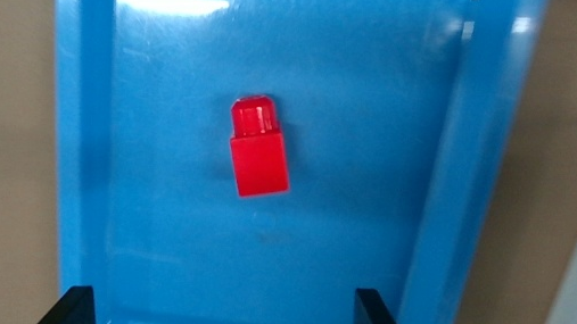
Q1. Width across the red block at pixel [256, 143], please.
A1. 0.031 m.

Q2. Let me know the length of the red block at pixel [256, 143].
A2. 0.060 m.

